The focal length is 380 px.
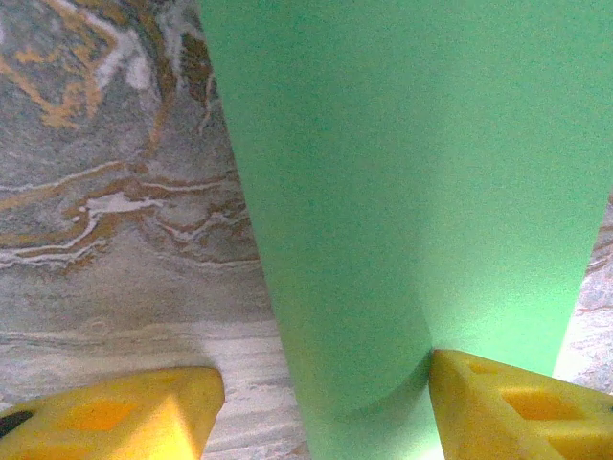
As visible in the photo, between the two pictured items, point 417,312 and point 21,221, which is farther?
point 417,312

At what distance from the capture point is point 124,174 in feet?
0.20

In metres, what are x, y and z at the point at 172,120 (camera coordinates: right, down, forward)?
(-0.022, -0.017, 0.059)

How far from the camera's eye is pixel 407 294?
0.09 m

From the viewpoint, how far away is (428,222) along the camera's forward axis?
77 mm

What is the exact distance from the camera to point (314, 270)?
7.7cm

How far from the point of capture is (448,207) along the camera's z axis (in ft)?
0.25

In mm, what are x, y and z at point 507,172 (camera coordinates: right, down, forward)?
(41, -12, 78)

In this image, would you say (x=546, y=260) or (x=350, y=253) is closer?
(x=350, y=253)

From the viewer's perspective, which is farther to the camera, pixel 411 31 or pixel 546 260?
pixel 546 260

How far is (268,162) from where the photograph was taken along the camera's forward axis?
2.56 inches

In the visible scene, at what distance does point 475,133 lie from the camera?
0.07 metres

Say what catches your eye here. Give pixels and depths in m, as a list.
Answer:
- paper (402, 172): 0.070 m

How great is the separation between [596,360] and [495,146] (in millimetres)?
114

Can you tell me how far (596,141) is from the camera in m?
0.08

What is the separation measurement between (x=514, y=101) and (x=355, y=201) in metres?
0.04

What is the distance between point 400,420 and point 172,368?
64 millimetres

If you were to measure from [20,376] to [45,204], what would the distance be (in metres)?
0.04
